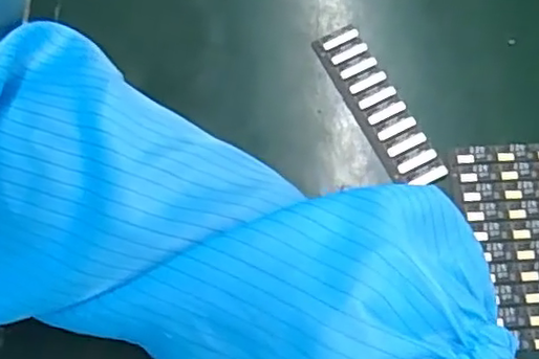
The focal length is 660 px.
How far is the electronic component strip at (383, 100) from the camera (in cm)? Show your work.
Edge pixels: (329, 35), (427, 185)
Actual span ≈ 9.0 cm
Span in the image = √((427 − 329)² + (185 − 35)²) = 179 px
Distance from the camera = focal length × actual span / span in the image = 660 × 9.0 / 179 = 33.2 cm
